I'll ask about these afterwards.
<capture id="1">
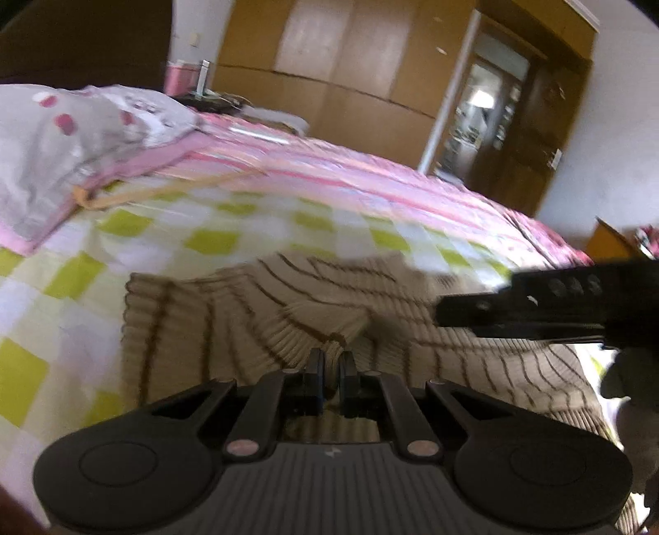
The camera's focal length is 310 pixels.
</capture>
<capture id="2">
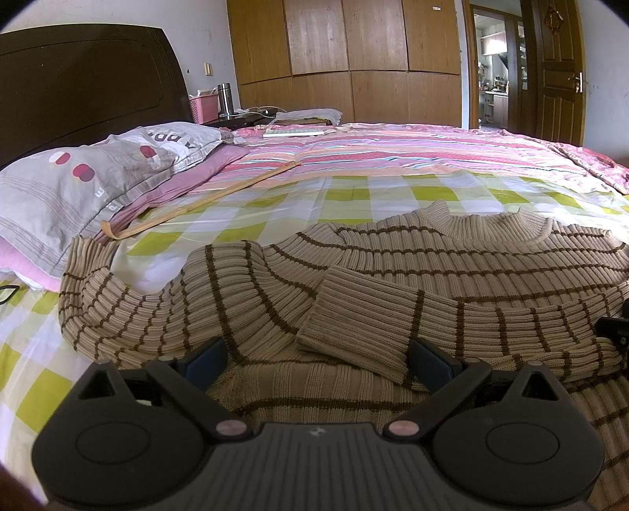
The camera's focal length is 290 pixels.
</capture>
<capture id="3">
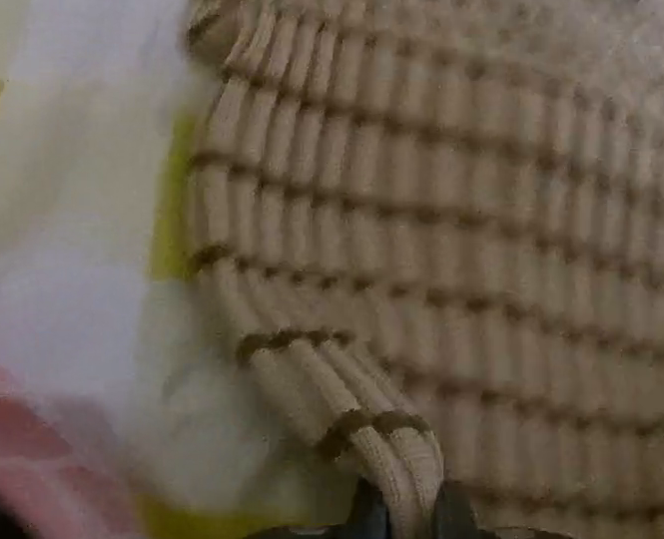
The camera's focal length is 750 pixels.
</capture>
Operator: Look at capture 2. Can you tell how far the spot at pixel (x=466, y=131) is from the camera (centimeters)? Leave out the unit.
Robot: 90.9
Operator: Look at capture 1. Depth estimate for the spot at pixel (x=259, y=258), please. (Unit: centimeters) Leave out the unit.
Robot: 30.0
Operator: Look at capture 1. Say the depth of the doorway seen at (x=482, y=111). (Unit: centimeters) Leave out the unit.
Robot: 397.5
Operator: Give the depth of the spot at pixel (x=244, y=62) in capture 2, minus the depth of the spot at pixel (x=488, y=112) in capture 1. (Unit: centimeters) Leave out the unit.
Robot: -200.8
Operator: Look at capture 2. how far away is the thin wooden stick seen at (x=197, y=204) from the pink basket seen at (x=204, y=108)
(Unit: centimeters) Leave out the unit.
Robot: 107.4
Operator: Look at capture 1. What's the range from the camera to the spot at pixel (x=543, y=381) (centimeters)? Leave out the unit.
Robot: 24.7
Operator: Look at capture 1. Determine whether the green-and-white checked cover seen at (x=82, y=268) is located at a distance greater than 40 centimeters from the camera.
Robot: no
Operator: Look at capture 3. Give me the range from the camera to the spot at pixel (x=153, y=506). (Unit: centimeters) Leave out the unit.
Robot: 16.3
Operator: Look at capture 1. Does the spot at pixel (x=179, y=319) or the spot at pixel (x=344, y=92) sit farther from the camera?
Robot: spot at pixel (x=344, y=92)
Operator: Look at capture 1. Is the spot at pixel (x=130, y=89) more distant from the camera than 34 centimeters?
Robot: yes
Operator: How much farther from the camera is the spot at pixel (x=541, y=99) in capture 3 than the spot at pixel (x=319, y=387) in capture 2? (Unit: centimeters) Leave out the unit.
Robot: 10.7
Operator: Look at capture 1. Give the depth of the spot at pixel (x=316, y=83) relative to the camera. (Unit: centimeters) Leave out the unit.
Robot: 179.9
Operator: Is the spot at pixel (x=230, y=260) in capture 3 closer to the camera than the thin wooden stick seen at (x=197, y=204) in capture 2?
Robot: yes
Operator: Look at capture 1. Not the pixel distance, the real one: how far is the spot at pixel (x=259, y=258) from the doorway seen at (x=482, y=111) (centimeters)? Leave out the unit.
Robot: 526.8
